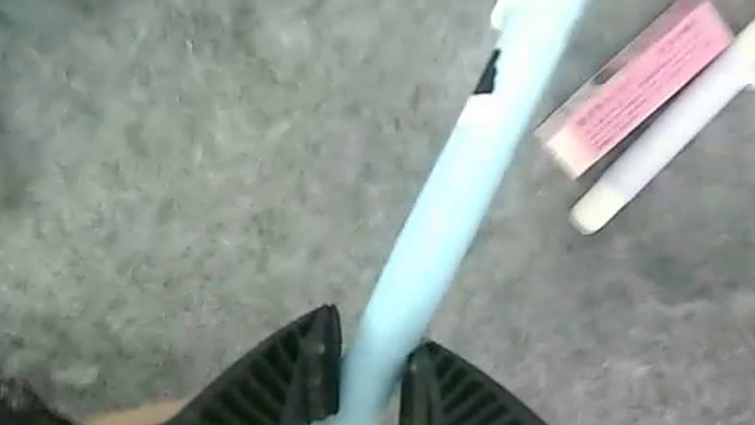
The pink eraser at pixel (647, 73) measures 2.0 cm across.
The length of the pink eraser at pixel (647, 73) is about 6.1 cm.
